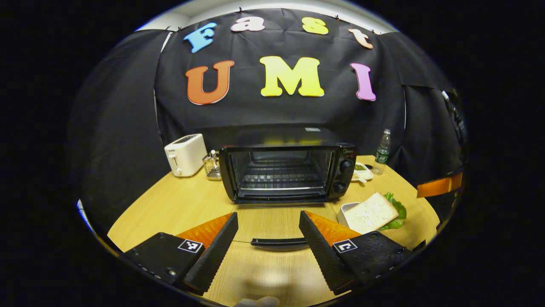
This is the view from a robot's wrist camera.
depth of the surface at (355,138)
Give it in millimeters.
665 millimetres.
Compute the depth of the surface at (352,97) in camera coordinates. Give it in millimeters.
574 millimetres.
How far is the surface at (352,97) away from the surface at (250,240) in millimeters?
821 millimetres.
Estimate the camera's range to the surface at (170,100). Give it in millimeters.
581 millimetres.
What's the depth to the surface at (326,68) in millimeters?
526 millimetres.
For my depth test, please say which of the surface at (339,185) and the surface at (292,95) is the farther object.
The surface at (292,95).
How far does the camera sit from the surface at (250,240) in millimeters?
246 millimetres.
